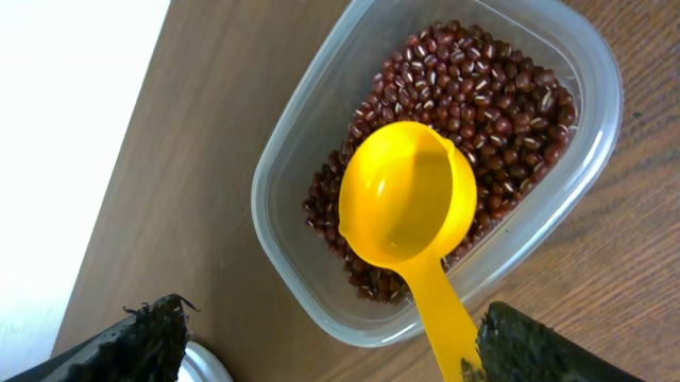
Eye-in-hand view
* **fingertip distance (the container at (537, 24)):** 11.0 centimetres
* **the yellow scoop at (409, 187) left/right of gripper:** right
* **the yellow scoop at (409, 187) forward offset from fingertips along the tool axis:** 7.9 centimetres
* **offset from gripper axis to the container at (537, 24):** right: 6.4 centimetres, up: 7.4 centimetres
